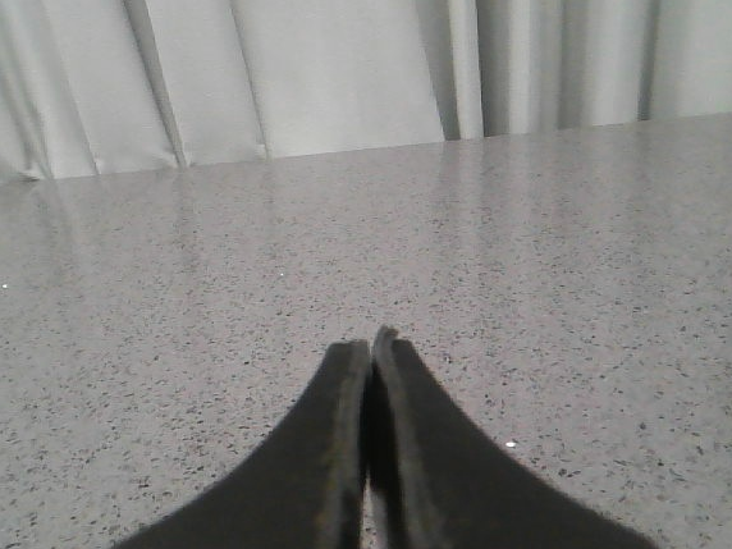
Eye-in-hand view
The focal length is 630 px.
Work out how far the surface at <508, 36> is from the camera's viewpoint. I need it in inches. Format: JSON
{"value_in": 25.6}

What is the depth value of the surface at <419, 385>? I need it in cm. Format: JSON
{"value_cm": 10.1}

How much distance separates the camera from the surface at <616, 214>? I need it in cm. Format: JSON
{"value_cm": 43.9}

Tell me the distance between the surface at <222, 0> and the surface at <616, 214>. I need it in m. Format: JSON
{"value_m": 0.415}

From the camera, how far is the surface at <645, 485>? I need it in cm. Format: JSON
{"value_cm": 21.4}

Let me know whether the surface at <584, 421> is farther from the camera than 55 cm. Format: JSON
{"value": false}

